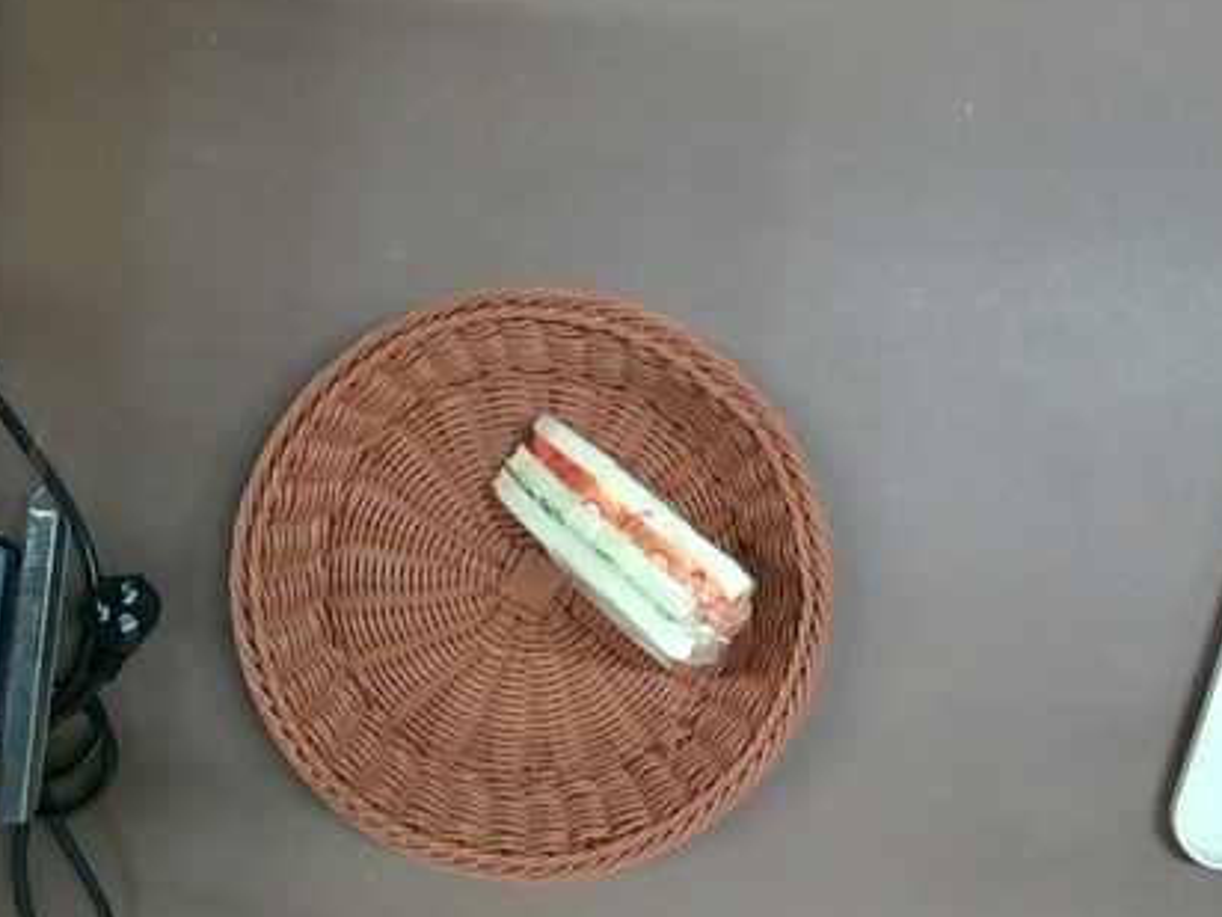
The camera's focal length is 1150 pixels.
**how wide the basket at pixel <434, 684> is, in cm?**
The basket at pixel <434, 684> is approximately 29.0 cm in width.

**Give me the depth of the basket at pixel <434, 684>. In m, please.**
Looking through the camera, the basket at pixel <434, 684> is about 0.604 m away.

